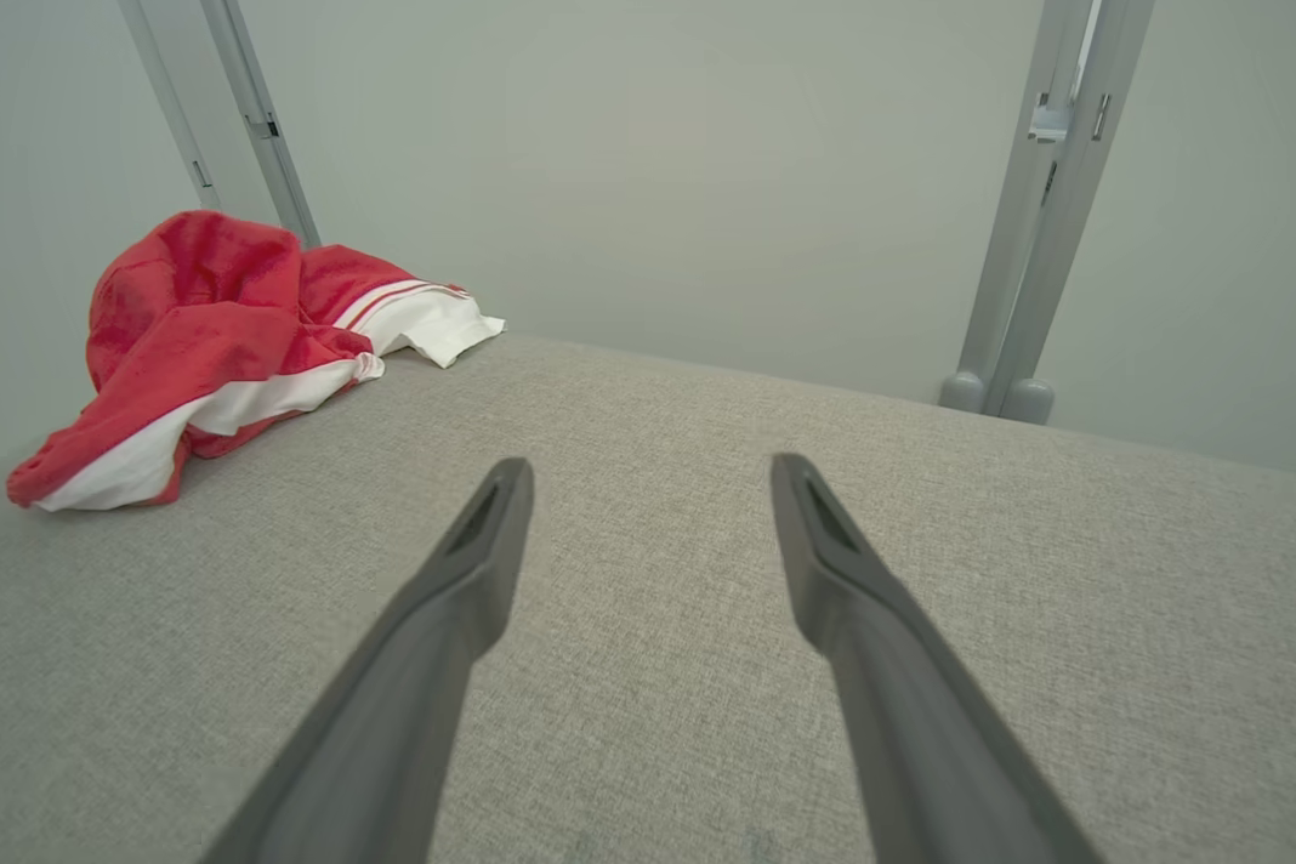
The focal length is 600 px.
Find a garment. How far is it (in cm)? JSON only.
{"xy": [217, 344], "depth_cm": 31.8}
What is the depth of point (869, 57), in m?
0.492
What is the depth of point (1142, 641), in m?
0.195
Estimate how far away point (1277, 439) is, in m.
0.482
